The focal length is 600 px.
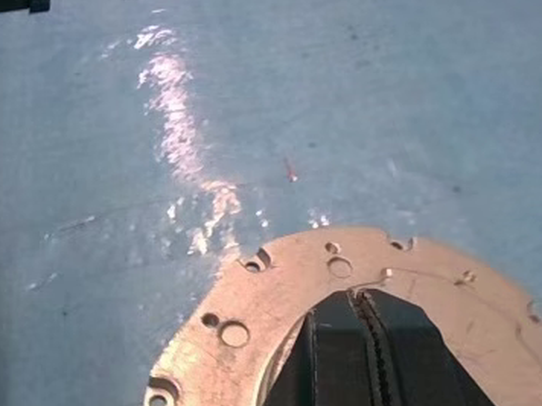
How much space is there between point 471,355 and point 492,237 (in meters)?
0.117

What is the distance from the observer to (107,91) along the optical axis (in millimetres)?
262

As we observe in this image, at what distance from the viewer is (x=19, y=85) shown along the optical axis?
267 mm

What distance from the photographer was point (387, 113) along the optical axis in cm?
25.1

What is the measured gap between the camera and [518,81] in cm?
26.2

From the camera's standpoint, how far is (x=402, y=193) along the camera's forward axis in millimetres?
224

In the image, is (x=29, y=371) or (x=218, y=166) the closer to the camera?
(x=29, y=371)

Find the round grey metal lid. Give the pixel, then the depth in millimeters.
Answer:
(524, 382), 104 millimeters

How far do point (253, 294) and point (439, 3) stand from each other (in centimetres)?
23.2

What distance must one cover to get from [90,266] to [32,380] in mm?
42

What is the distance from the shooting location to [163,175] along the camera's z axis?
0.750 ft

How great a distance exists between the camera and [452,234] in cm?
21.3

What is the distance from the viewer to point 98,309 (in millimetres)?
191

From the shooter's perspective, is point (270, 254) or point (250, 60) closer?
point (270, 254)

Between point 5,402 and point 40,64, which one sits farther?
point 40,64

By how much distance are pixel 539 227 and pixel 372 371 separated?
0.166 m

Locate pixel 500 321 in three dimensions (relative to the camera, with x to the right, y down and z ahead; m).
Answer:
(0.044, 0.023, 0.112)

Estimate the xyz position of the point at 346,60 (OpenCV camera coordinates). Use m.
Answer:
(0.034, -0.063, 0.272)
